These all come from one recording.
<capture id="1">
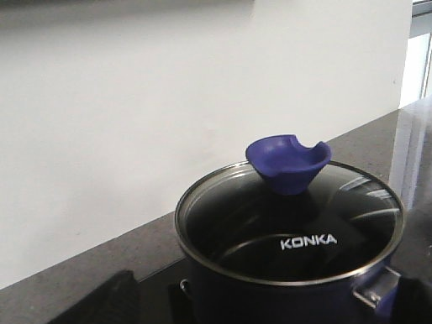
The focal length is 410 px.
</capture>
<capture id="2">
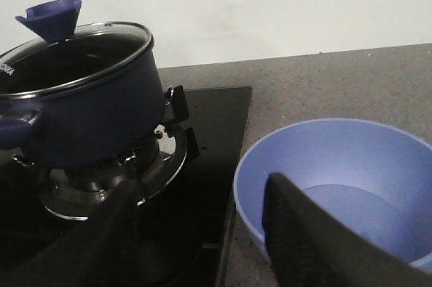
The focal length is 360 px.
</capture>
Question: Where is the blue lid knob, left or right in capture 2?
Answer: left

